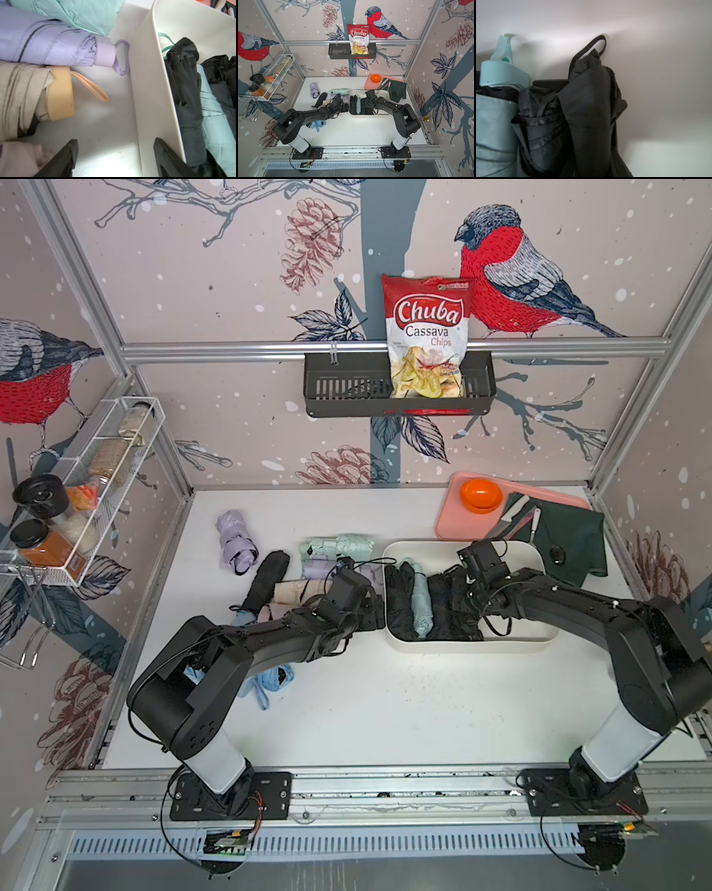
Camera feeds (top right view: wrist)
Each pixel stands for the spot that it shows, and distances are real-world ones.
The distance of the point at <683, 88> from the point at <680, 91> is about 0.004 metres.
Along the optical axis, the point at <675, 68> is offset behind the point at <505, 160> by 0.030 metres.
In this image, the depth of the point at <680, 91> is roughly 0.113 metres.
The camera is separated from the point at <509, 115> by 0.088 metres.
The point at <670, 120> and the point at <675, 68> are 0.056 metres apart.
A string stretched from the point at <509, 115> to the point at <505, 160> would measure 0.035 metres.
